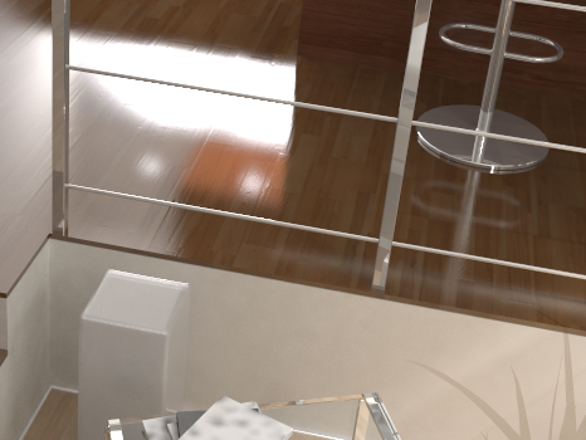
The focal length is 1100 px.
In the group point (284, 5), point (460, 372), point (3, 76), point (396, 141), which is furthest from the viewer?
point (284, 5)

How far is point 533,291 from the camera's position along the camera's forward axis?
2.57 metres

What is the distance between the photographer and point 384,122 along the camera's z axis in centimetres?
324

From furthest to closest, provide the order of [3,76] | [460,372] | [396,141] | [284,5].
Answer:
[284,5], [3,76], [460,372], [396,141]

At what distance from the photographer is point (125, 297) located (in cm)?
234

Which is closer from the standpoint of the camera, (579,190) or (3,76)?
(579,190)

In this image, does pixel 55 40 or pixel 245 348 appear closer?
pixel 55 40

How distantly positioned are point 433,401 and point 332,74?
49.9 inches

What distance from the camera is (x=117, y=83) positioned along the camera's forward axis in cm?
329

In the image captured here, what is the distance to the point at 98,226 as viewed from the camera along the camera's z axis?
2.61 metres

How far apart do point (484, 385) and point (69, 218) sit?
105cm

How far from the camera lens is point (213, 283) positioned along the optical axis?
256 cm

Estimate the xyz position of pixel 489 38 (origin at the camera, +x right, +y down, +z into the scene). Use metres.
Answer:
(0.63, -0.58, 3.48)

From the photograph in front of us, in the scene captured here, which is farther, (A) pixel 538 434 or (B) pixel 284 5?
(B) pixel 284 5

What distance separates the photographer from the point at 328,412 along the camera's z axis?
2217 mm

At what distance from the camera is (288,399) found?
8.83 ft

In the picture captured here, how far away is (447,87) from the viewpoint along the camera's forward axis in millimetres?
3508

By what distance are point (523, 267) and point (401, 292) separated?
0.91 ft

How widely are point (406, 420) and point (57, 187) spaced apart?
0.99 metres

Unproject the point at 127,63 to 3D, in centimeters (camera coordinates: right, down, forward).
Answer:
(-52, -49, 343)

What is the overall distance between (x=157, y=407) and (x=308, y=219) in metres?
0.64

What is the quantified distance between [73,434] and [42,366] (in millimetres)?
182

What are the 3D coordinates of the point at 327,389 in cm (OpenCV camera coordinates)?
(8, 40, 266)
